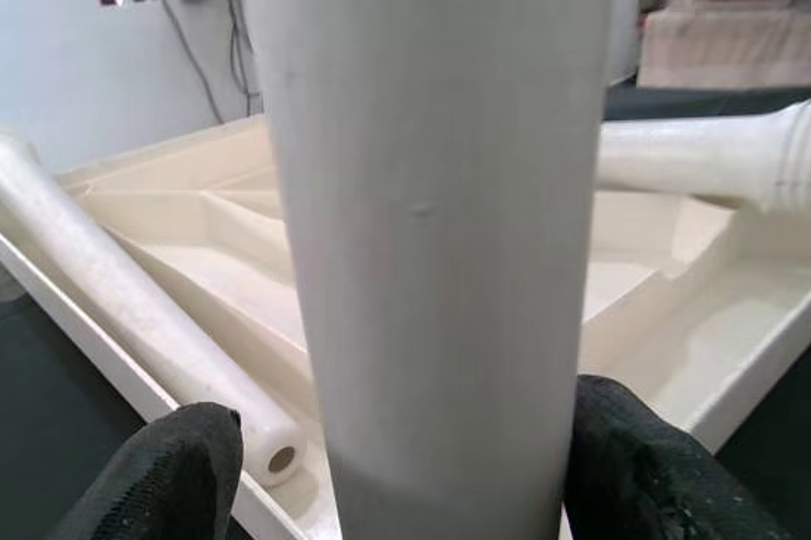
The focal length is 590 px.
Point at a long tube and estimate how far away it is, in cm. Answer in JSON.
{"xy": [193, 367], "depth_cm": 20.1}
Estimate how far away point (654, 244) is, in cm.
28.0
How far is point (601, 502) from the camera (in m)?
0.076
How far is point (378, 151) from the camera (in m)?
0.056
